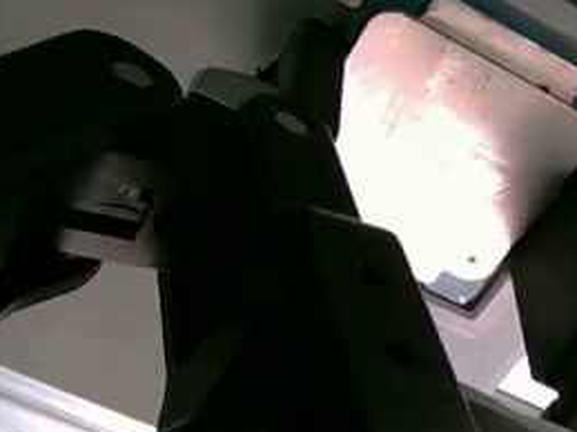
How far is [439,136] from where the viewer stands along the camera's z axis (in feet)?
0.478

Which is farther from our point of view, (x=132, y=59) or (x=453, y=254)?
(x=453, y=254)

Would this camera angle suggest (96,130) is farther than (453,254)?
No

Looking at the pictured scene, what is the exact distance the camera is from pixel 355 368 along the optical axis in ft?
0.252

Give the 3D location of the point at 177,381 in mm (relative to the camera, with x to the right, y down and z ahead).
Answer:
(-12, 19, 103)

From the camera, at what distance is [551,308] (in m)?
0.142

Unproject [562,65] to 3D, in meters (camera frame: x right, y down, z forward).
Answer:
(0.044, -0.024, 0.138)

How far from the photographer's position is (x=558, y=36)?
0.451ft

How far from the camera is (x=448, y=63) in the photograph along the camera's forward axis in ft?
0.453

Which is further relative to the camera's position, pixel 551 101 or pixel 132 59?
pixel 551 101

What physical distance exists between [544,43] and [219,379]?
0.080 meters

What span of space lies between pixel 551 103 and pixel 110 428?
5.53 inches

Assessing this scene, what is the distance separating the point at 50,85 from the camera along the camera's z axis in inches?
4.09

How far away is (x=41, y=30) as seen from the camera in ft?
0.519

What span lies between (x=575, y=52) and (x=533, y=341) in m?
0.048

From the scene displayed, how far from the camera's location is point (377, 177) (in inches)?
5.96

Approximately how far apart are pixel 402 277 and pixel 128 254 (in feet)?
0.120

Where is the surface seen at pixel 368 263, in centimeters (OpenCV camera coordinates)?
(0.8, 0.5, 9.2)

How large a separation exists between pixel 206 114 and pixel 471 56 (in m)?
0.046

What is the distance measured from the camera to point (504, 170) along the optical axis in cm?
14.9
